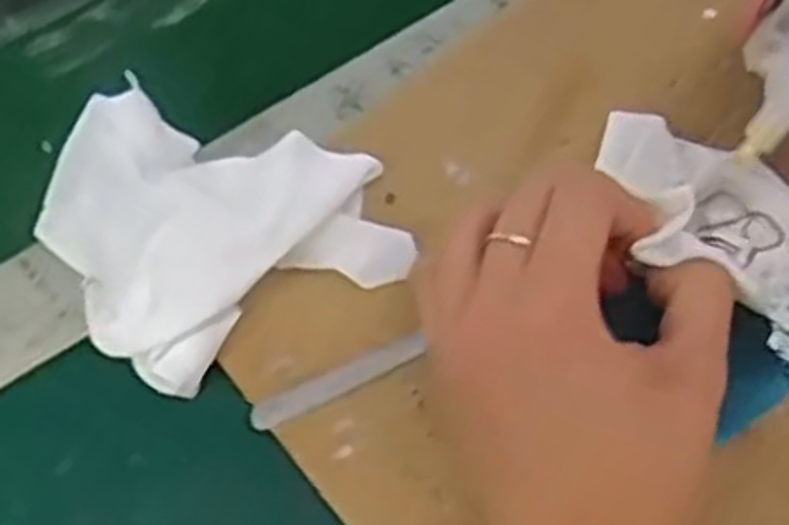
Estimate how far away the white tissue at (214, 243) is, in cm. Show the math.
Edges: (88, 332), (382, 165)
Physical span ≈ 11.4 cm
Span in the image = √((382 − 88)² + (332 − 165)²) = 338 px
Focal length ≈ 1130 px
Distance = focal length × physical span / span in the image = 1130 × 11.4 / 338 = 38.1 cm
